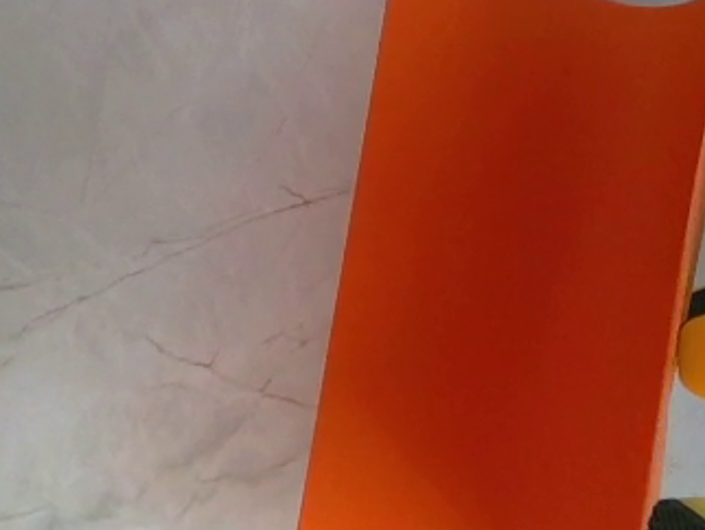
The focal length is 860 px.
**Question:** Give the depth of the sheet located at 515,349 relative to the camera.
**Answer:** 22.2 cm from the camera.

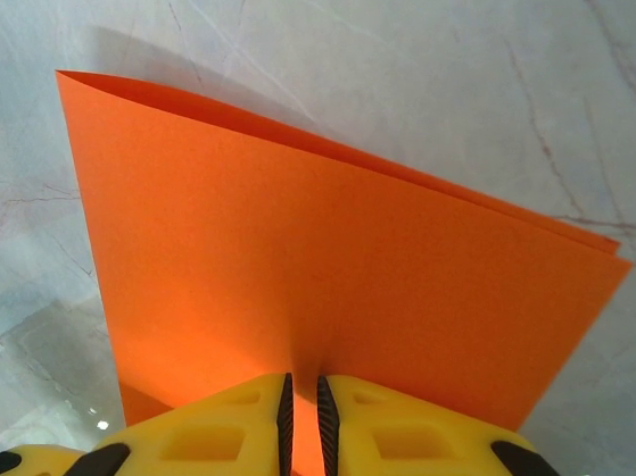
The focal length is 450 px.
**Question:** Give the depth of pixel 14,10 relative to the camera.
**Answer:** 9.4 cm from the camera.

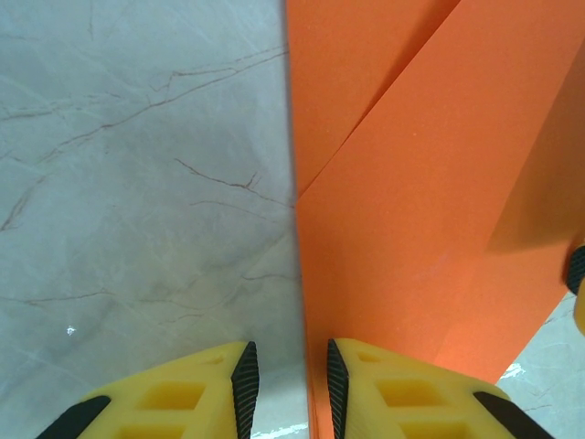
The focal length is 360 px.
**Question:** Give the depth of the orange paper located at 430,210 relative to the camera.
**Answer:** 9.4 cm from the camera.

